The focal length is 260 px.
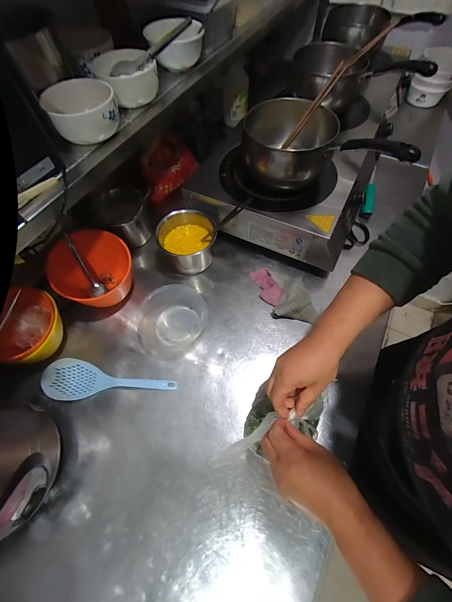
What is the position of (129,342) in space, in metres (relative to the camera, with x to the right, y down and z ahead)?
(-0.214, 0.091, 0.565)

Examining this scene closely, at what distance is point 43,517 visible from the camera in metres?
0.425

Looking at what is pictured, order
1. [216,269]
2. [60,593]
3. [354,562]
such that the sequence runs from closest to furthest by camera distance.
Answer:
1. [354,562]
2. [60,593]
3. [216,269]

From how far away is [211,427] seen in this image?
0.482 m

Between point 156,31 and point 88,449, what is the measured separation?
78.7cm

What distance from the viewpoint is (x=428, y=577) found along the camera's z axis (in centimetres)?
24.9

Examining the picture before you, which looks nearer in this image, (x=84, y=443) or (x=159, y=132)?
(x=84, y=443)

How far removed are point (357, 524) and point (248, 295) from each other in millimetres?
432

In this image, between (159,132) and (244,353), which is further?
(159,132)

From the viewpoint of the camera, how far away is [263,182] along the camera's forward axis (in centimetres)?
57.4

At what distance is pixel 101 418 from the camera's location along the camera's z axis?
0.497m

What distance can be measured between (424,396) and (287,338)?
0.298 meters

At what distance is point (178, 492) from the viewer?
0.437 meters

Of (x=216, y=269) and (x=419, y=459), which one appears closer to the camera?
(x=419, y=459)

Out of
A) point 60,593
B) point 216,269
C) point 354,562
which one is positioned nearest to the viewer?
point 354,562

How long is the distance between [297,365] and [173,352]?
0.291 m

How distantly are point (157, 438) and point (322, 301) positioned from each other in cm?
45.4

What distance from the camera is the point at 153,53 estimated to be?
43.0 cm

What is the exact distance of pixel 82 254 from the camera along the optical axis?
585 millimetres

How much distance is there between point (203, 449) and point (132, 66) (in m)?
0.689

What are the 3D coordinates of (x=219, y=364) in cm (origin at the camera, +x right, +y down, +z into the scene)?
(-1.4, 13.3, 53.7)

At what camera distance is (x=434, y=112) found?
3.266 feet

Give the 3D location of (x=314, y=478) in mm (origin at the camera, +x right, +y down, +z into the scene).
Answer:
(101, 204, 295)
